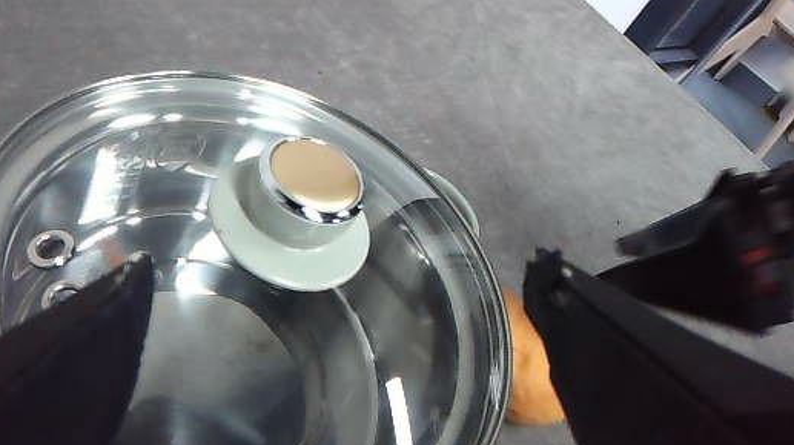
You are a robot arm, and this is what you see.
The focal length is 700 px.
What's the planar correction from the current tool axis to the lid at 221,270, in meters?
0.071m left and 0.148m down
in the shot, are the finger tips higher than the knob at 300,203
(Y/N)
N
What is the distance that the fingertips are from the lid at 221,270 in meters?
0.293m
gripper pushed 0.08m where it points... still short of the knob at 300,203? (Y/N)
Y
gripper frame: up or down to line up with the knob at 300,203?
down
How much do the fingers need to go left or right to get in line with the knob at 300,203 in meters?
0.016m left
